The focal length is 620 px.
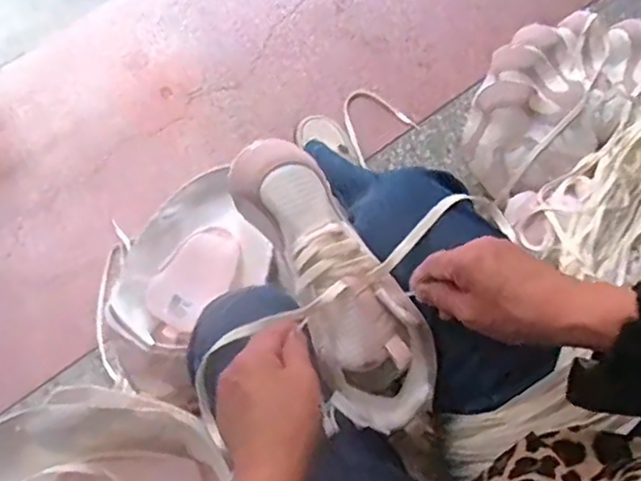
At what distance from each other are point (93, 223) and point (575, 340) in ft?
2.658

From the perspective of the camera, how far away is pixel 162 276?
692mm

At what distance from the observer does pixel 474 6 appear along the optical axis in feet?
3.741

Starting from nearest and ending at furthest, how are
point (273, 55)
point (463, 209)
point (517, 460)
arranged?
point (517, 460) < point (463, 209) < point (273, 55)

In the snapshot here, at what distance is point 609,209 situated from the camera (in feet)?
2.752

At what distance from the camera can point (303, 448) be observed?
1.215 ft

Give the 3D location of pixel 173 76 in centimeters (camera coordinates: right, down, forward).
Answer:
(-26.0, -29.0, 108.9)

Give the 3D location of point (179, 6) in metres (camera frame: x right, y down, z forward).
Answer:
(-0.261, -0.435, 1.144)

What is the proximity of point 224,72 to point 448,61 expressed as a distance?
0.394m

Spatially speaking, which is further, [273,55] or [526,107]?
[273,55]

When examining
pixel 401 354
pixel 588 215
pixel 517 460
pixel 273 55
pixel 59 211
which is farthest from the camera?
pixel 273 55

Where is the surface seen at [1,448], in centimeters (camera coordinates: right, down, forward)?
(-26.4, 17.2, 50.9)

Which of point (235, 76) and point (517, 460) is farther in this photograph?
point (235, 76)

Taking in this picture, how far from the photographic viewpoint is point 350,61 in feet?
3.623

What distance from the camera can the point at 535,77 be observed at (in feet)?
3.014

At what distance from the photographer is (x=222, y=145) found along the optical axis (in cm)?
104.7

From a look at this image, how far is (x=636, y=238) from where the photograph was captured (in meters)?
0.846

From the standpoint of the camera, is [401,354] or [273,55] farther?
[273,55]

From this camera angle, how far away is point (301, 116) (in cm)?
107.2

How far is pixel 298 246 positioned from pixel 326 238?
23mm

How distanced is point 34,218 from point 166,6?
0.463m

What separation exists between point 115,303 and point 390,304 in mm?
335

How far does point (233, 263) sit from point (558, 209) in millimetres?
440
